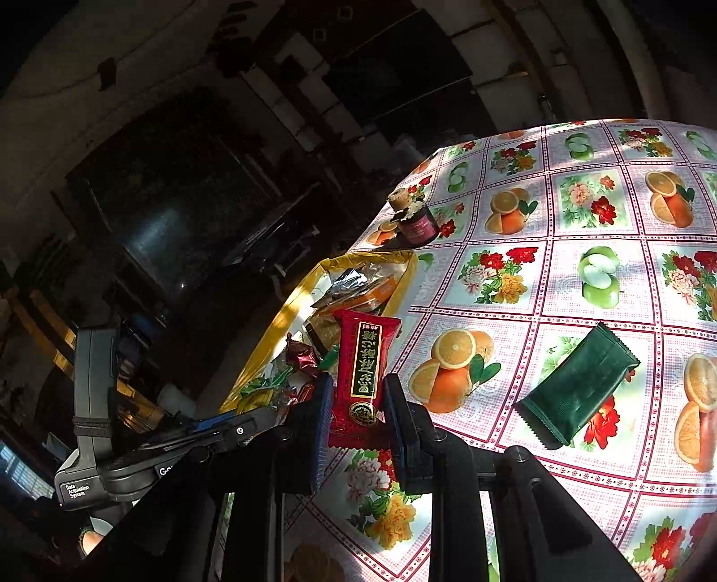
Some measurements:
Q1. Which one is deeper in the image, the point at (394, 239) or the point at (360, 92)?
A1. The point at (360, 92).

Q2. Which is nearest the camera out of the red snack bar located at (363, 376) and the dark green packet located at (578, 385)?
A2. The red snack bar.

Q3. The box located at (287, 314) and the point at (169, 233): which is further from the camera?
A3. The point at (169, 233).

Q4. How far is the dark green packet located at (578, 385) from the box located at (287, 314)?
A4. About 0.39m.

